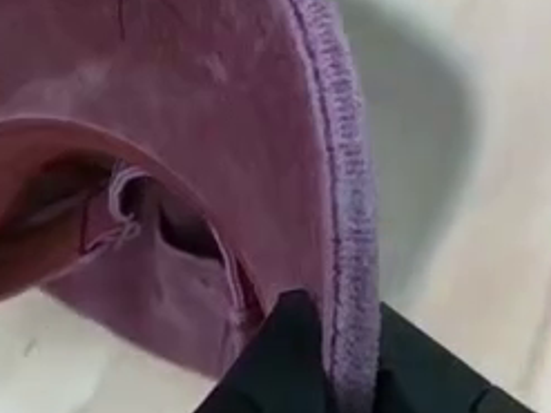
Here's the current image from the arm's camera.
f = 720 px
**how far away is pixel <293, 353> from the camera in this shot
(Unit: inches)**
3.3 in.

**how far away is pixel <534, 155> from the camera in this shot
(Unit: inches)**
15.0 in.

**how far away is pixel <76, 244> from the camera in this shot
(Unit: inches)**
7.0 in.

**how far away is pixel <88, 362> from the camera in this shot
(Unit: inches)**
13.5 in.

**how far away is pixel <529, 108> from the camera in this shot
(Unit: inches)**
15.3 in.

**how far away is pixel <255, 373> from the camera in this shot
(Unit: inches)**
3.1 in.

